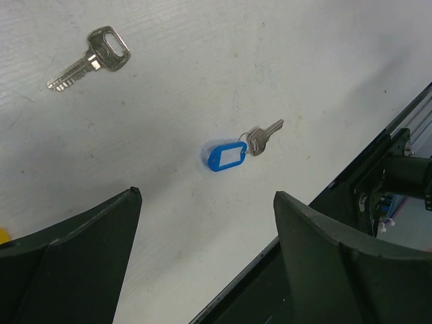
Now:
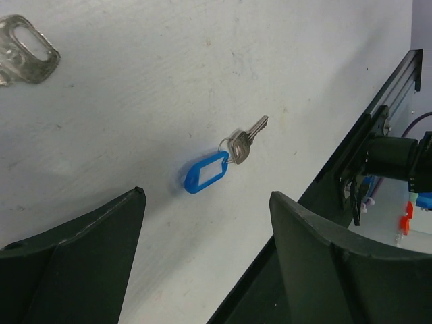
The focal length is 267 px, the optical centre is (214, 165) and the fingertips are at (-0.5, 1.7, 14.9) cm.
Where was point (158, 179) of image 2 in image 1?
[188, 154]
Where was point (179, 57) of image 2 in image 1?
[212, 63]
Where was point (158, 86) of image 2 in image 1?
[194, 83]
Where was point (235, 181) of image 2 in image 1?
[252, 171]
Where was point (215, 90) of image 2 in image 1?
[239, 92]
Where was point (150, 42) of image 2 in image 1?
[191, 51]
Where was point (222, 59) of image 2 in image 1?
[246, 69]
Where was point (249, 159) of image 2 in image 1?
[264, 154]
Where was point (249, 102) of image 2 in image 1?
[267, 106]
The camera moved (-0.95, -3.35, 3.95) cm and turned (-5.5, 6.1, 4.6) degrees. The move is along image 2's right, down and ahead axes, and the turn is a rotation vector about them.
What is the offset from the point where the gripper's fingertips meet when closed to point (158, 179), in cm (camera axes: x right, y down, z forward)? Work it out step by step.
Match in image 1: (188, 154)
Lens distortion: small
Corrected for the turn = (188, 154) rotated by (5.5, -6.1, -4.6) degrees = (157, 131)
Disparity in y = 131 − 179 = -48 px
Pixels from centre = 131 − 165 = -34 px
Depth = (focal length × move down − pixels from centre × move ahead) ÷ disparity = (267 × (-3.35) − (-34) × 3.95) ÷ (-48) = (-894.45 − (-134.3)) ÷ (-48) = -760.15 ÷ (-48) = 15.8 cm
Right of the camera = (x − centre x) × depth ÷ focal length = (158 − 214) × 15.8 ÷ 267 = -3.3 cm
Down from the camera = (y − centre y) × depth ÷ focal length = (179 − 165) × 15.8 ÷ 267 = 0.8 cm
Offset = (right, down, depth) − fingertips = (-3.3, 0.8, 15.8) − (-0.5, 1.7, 14.9) = (-2.8, -0.9, 0.9) cm
Between the fingers? maybe
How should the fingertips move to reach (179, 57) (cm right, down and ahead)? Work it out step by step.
Match in image 1: (212, 63)
Lens distortion: small
Corrected for the turn = (212, 63) rotated by (5.5, -6.1, -4.6) degrees = (173, 33)
Disparity in y = 33 − 57 = -24 px
Pixels from centre = 33 − 165 = -132 px
Depth = (focal length × move down − pixels from centre × move ahead) ÷ disparity = (267 × (-3.35) − (-132) × 3.95) ÷ (-24) = (-894.45 − (-521.4)) ÷ (-24) = -373.05 ÷ (-24) = 15.5 cm
Right of the camera = (x − centre x) × depth ÷ focal length = (179 − 214) × 15.5 ÷ 267 = -2.0 cm
Down from the camera = (y − centre y) × depth ÷ focal length = (57 − 165) × 15.5 ÷ 267 = -6.3 cm
Offset = (right, down, depth) − fingertips = (-2.0, -6.3, 15.5) − (-0.5, 1.7, 14.9) = (-1.5, -8.0, 0.6) cm
Between the fingers? no
